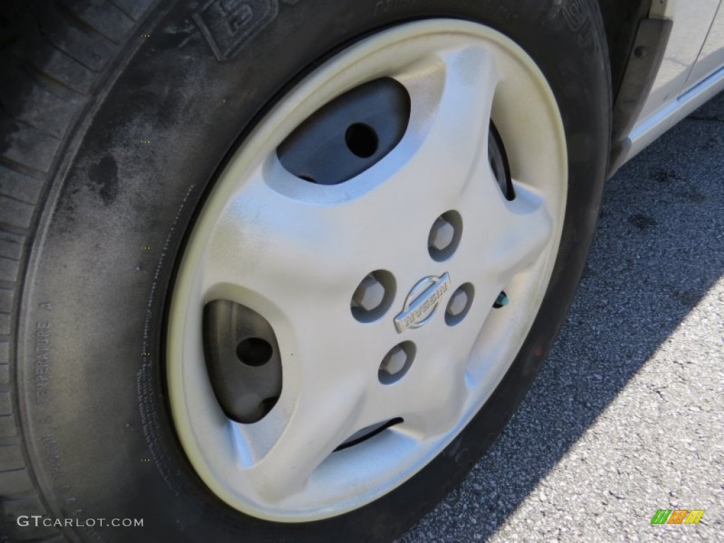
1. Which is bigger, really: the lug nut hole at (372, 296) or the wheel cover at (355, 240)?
The wheel cover, I'd say.
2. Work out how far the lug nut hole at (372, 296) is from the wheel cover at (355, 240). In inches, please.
That's roughly 2.0 in.
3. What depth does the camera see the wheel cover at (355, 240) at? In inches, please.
Around 27.1 in.
